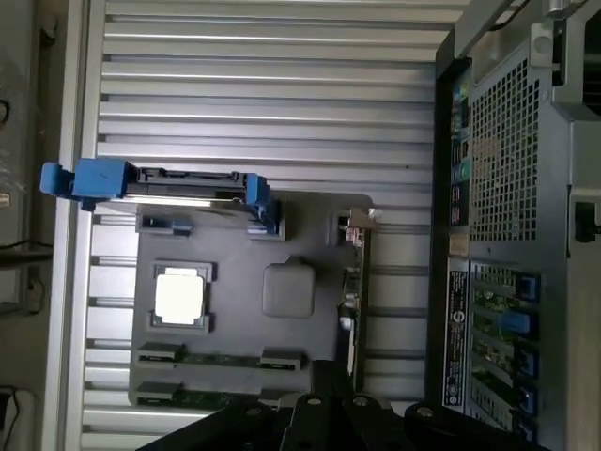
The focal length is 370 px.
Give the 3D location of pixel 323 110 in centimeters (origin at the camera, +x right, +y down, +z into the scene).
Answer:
(2.3, -11.6, 36.0)

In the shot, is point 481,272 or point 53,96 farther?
point 53,96

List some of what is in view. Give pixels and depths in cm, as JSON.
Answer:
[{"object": "gpu", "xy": [356, 286], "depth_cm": 27.1}]

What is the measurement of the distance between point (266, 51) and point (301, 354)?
0.966ft

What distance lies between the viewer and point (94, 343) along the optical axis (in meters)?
0.355

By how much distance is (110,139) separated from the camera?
1.191 feet

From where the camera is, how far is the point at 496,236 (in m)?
0.253

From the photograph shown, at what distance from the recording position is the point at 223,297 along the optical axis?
0.345m

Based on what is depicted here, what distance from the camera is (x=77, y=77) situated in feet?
1.189

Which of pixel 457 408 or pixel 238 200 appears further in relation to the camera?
pixel 457 408

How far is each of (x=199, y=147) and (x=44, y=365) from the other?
1242 mm

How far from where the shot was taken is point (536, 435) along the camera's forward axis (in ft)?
0.644

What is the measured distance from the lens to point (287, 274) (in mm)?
205

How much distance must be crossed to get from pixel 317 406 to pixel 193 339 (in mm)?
269

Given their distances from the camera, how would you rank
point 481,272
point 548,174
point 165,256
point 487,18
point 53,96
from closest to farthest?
point 548,174, point 487,18, point 481,272, point 165,256, point 53,96

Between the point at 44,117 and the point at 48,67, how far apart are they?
0.574 ft

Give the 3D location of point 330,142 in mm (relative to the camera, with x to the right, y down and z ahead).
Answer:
(29, -85, 359)

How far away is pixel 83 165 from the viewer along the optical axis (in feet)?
0.638
